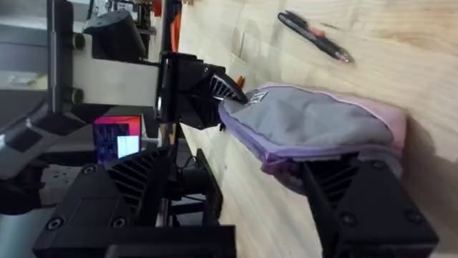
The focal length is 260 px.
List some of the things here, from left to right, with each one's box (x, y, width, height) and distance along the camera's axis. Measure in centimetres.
- computer monitor: [93, 115, 49, 48], 212.3 cm
- black pen: [278, 11, 76, 52], 32.6 cm

